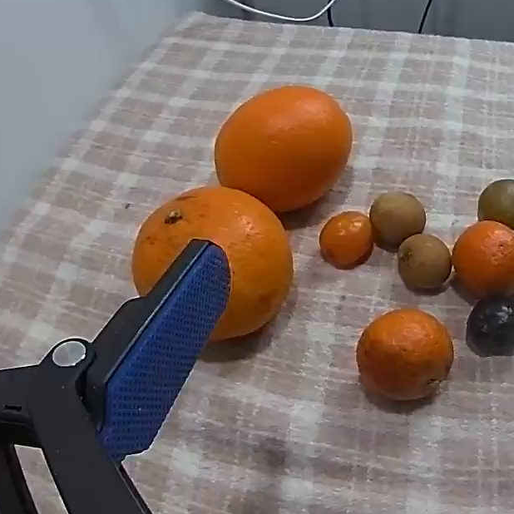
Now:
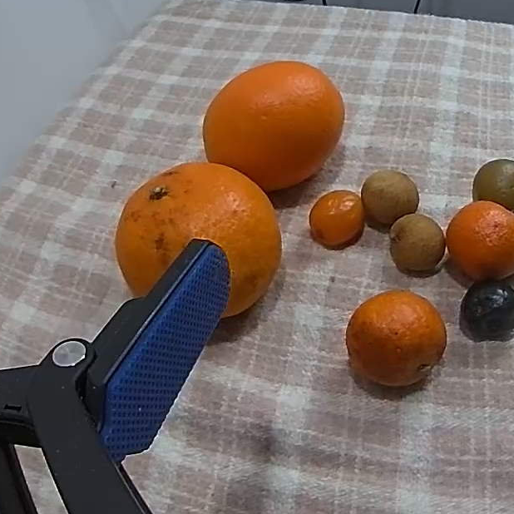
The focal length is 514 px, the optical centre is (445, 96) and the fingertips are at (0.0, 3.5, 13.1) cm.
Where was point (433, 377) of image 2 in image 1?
[442, 391]
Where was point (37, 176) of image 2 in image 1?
[52, 198]
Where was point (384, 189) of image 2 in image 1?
[392, 210]
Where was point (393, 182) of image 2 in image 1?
[401, 203]
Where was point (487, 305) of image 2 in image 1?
[493, 321]
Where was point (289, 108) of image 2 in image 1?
[299, 132]
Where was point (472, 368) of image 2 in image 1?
[479, 382]
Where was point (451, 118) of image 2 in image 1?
[457, 138]
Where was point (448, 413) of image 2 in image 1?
[456, 426]
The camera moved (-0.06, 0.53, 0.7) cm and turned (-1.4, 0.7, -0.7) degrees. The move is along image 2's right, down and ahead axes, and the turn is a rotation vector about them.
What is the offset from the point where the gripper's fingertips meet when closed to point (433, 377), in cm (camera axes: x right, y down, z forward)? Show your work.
In image 1: (442, 391)
Lens distortion: too large to triangulate
Depth by eye ~ 18.5 cm
Right of the camera ~ -0.5 cm
Down from the camera ~ 11.3 cm
Offset = (right, down, depth) - fingertips = (-0.5, 11.3, 18.5) - (0.0, 3.5, 13.1) = (-0.5, 7.8, 5.4) cm
If I closed now, would that point be between the fingertips? no
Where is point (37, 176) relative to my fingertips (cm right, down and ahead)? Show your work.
In image 1: (52, 198)
Lens distortion: too large to triangulate
Depth by eye ~ 23.7 cm
Right of the camera ~ -24.8 cm
Down from the camera ~ 4.9 cm
Offset = (right, down, depth) - fingertips = (-24.8, 4.9, 23.7) - (0.0, 3.5, 13.1) = (-24.8, 1.4, 10.6) cm
If I closed now, would that point be between the fingertips? no
